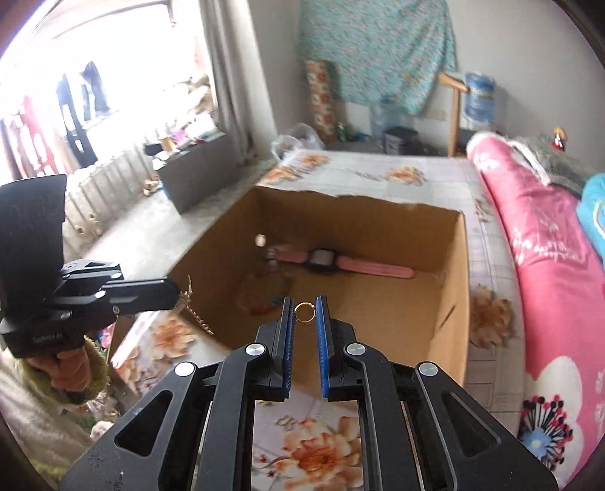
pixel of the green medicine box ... No green medicine box in view.
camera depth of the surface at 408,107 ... 1.545m.
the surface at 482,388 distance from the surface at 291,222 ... 0.349m.
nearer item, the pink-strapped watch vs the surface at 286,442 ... The surface at 286,442.
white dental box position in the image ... Not in view.
